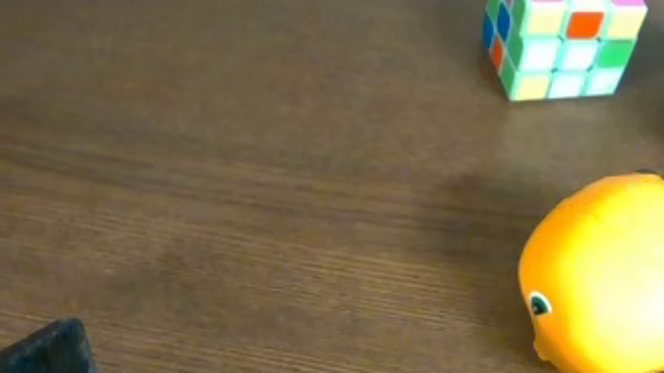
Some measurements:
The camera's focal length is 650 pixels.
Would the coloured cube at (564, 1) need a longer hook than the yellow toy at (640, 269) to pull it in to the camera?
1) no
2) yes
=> 2
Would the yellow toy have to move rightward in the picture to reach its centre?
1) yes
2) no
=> 2
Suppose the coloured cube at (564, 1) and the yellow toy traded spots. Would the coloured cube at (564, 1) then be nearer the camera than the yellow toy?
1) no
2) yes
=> 2
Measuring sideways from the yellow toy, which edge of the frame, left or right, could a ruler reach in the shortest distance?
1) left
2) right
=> 2
